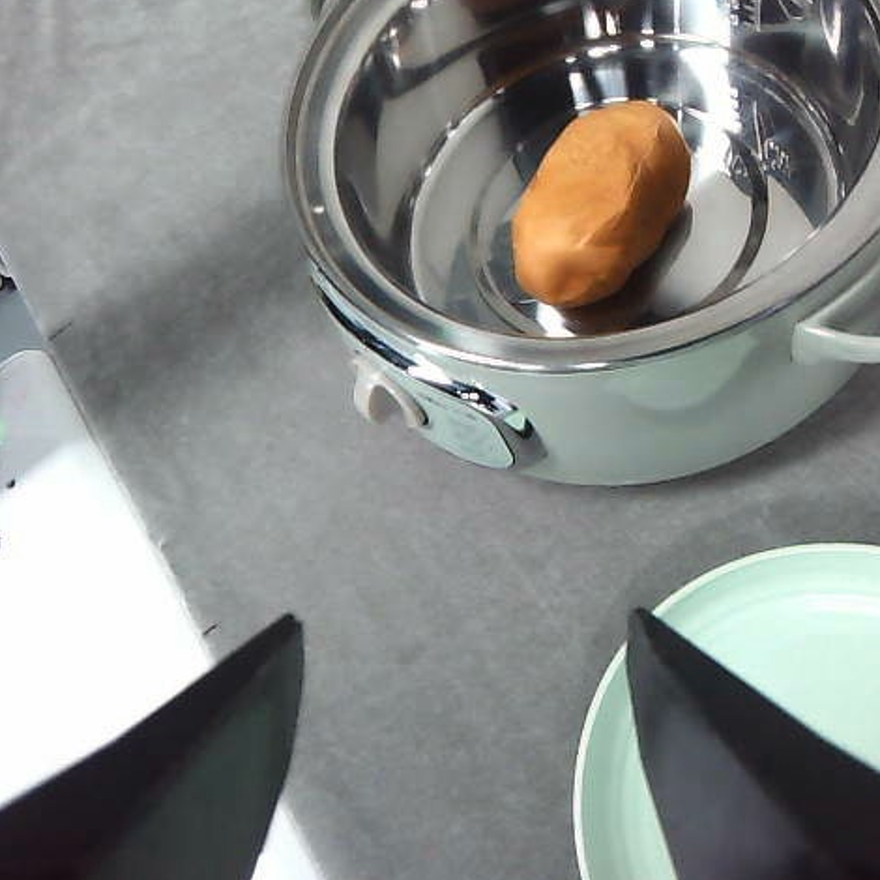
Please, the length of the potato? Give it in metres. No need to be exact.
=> 0.09 m
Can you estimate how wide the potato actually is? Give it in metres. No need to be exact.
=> 0.06 m
